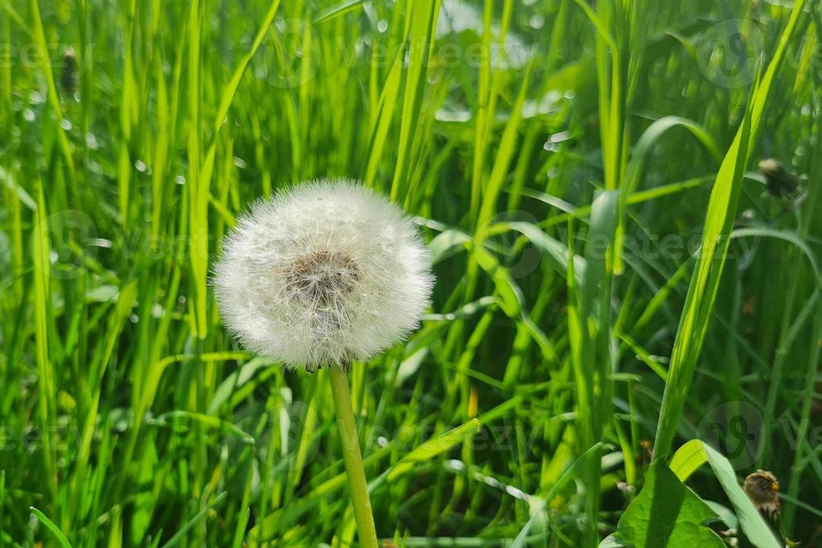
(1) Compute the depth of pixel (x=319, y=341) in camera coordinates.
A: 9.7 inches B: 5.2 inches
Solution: A
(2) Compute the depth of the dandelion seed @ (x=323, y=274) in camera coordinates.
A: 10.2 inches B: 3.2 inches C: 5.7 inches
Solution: A
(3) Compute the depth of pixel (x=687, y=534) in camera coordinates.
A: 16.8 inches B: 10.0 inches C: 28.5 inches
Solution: B
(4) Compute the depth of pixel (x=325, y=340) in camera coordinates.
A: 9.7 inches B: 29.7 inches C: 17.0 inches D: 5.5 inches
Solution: A
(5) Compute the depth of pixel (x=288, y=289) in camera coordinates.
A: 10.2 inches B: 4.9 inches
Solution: A
